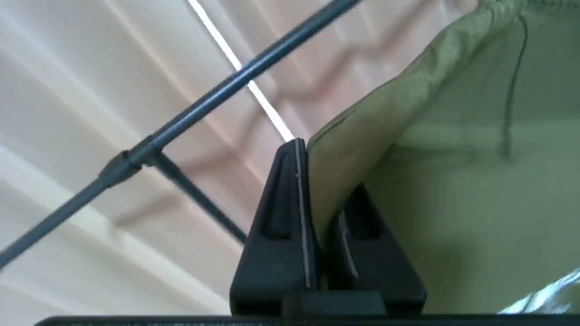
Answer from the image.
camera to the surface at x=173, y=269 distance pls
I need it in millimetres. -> 681 millimetres
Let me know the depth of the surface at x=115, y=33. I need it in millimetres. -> 437 millimetres
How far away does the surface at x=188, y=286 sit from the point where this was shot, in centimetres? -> 72.3 centimetres
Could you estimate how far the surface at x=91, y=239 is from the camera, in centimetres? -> 57.8 centimetres
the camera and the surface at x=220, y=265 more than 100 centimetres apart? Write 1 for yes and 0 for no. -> 0
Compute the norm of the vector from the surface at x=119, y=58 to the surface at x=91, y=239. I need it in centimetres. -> 36.3 centimetres
